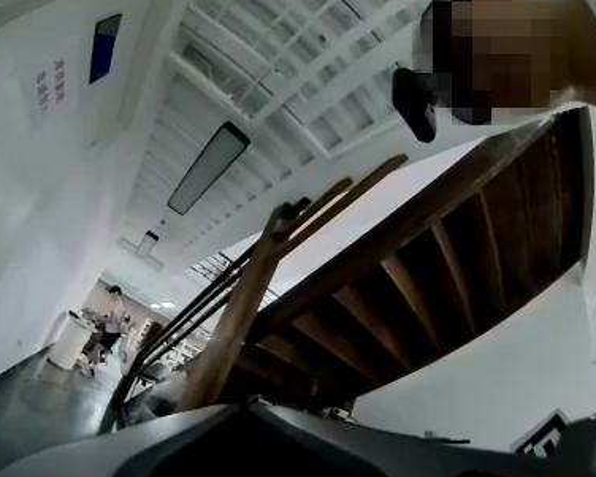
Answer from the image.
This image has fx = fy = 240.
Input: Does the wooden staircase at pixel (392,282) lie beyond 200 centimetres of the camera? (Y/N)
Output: N
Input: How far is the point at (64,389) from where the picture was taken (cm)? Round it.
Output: 148
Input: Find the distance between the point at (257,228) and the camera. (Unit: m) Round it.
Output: 2.23
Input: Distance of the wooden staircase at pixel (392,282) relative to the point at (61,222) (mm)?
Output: 1997
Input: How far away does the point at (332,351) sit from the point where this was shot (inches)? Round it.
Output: 55
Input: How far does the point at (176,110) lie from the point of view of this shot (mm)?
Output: 1662
